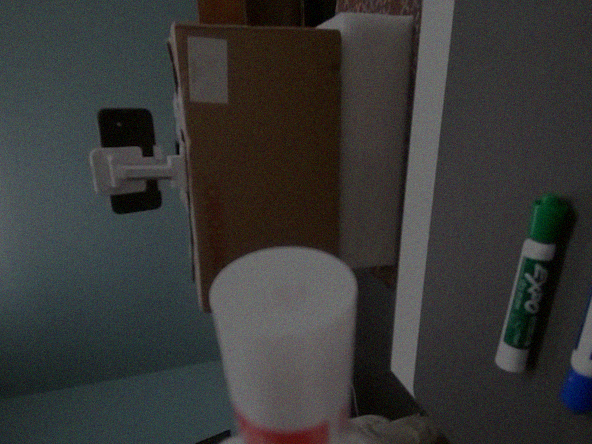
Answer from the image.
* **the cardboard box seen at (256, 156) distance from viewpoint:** 63 centimeters
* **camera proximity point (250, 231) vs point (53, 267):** point (250, 231)
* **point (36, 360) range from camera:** 262 centimeters
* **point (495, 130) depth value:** 29 centimeters
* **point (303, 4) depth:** 211 centimeters
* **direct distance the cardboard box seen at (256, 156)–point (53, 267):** 235 centimeters
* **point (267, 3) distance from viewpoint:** 203 centimeters
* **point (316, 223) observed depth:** 68 centimeters
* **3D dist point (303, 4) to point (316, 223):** 179 centimeters
